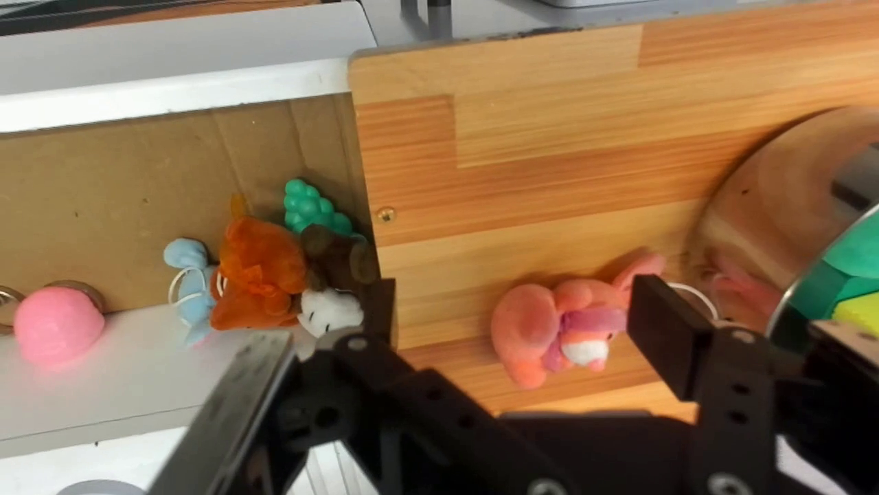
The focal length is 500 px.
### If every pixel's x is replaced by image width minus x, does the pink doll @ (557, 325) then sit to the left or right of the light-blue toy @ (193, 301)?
left

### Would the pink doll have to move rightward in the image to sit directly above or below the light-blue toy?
no

